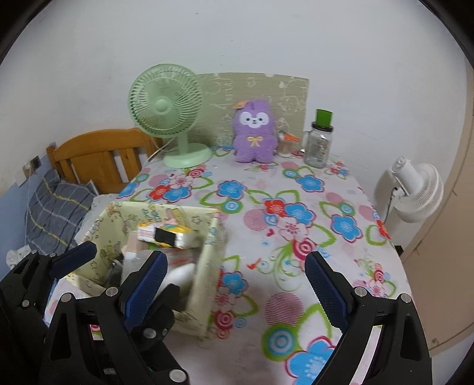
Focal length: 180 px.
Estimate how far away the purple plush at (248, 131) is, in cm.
57.3
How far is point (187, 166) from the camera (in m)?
0.55
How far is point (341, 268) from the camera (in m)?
0.27
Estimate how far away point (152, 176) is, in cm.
51.4
